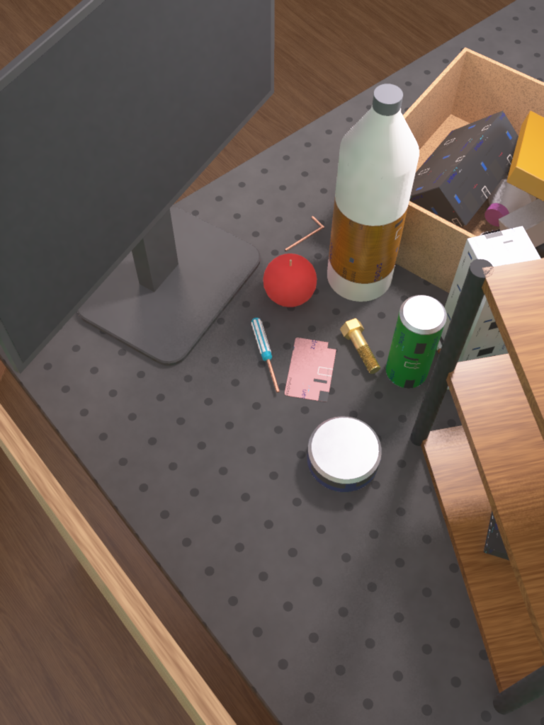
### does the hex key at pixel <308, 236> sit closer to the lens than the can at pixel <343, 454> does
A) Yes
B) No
B) No

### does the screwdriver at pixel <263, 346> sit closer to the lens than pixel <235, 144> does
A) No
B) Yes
B) Yes

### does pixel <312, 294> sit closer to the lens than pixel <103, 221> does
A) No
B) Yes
A) No

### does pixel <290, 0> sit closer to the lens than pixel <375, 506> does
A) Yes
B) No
B) No

